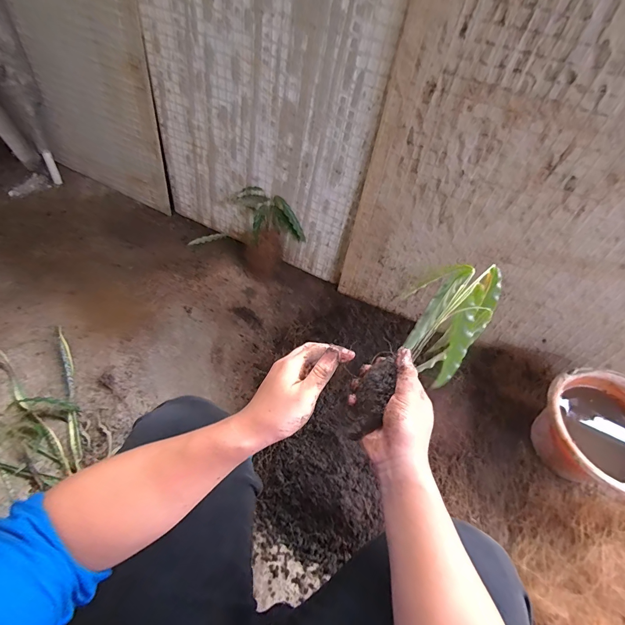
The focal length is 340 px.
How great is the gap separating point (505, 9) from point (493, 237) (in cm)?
37.3

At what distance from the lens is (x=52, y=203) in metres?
1.093

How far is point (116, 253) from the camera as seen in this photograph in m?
0.999

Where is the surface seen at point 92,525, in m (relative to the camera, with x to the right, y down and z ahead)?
(-0.180, 0.174, 0.276)

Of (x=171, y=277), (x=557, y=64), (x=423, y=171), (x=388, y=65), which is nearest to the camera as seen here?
(x=557, y=64)

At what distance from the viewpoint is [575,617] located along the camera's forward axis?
1.859ft

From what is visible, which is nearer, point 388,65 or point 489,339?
point 388,65

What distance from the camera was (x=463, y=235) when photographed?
73.8cm

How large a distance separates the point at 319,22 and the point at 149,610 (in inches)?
34.02

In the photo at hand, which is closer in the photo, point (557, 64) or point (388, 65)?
point (557, 64)

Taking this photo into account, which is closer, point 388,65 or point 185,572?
point 185,572

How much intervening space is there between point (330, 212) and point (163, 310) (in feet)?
1.737

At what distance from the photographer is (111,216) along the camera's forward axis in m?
1.061

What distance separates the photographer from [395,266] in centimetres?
85.8

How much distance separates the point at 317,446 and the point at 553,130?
2.308 ft

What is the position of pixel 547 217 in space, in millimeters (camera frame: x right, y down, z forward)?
(448, -181, 645)

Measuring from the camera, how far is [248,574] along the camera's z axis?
41.5 cm

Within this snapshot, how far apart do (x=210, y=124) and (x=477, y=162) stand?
629 mm

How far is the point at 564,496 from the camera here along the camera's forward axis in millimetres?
711

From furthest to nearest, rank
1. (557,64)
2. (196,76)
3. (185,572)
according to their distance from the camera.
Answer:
(196,76) > (557,64) > (185,572)

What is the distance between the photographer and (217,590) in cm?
35.0

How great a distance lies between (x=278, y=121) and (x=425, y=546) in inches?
31.60

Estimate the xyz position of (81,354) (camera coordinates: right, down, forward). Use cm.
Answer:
(-58.4, 10.7, 85.5)
